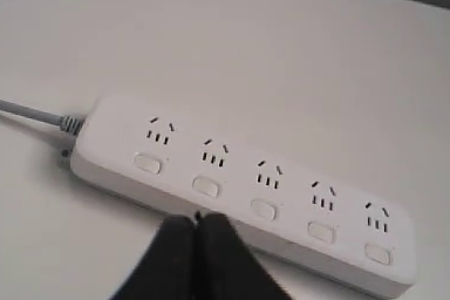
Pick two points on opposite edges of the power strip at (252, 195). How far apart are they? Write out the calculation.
Real size ≈ 23.8 cm
Opposite edges: (82, 128), (415, 261)
Size in the image = √((415 - 82)² + (261 - 128)²) = 359 px
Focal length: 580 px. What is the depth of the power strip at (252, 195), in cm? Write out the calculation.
Distance = focal length · real size / size in the image = 580 · 23.8 / 359 = 38.5 cm
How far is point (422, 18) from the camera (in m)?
0.665
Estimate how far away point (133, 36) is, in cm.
48.7
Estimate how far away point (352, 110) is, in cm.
51.6
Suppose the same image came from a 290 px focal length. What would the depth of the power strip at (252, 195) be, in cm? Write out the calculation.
Distance = focal length · real size / size in the image = 290 · 23.8 / 359 = 19.2 cm
